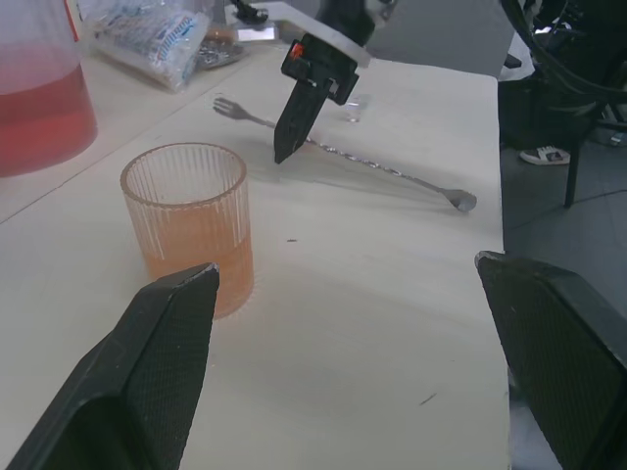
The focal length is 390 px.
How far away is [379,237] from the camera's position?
12.35 inches

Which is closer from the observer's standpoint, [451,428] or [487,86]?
[451,428]

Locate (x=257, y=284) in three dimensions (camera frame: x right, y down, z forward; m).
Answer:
(-0.040, 0.034, 0.270)

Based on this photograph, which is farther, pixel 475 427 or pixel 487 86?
pixel 487 86

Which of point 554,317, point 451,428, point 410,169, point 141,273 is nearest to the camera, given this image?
point 554,317

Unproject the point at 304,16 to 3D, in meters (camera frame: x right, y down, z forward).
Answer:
(-0.009, -0.169, 0.296)

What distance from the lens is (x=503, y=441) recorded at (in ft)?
0.635

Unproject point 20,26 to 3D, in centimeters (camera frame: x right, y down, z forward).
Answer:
(-24.8, -17.5, 32.0)

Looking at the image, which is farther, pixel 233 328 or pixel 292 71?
pixel 292 71

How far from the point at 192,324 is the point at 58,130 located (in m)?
0.385

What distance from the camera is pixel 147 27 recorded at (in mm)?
530

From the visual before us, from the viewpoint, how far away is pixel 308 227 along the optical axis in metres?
0.320

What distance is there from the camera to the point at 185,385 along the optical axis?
75mm

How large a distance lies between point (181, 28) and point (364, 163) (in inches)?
12.65

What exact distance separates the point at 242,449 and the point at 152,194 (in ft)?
0.491

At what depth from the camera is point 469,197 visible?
0.357m

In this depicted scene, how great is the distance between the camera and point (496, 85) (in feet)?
1.938

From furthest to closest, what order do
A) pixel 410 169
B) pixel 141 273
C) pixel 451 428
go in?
1. pixel 410 169
2. pixel 141 273
3. pixel 451 428

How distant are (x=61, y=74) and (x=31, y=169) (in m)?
0.095

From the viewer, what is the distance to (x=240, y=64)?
2.039ft

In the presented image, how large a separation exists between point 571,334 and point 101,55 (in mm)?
696

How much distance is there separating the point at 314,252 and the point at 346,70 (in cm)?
15.8

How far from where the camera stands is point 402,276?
280 mm
